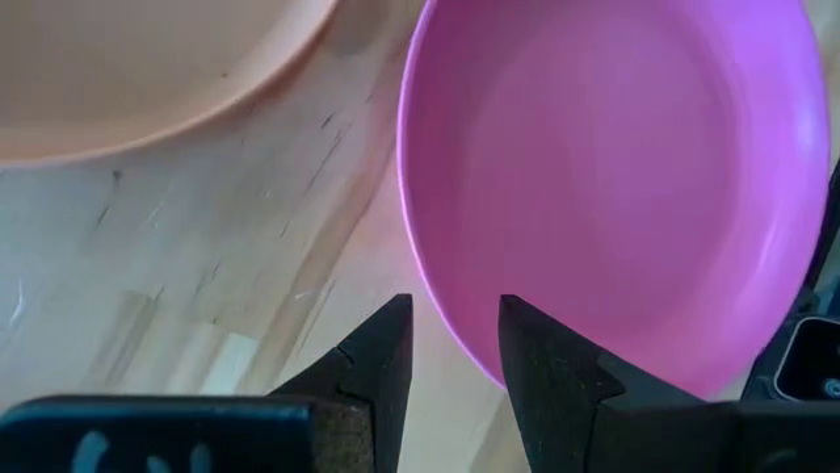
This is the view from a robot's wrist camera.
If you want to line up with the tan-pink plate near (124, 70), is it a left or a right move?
Left
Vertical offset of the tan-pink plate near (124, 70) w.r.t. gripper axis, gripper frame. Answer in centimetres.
Up 6.0 centimetres
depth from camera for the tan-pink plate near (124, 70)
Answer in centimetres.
11.6 centimetres
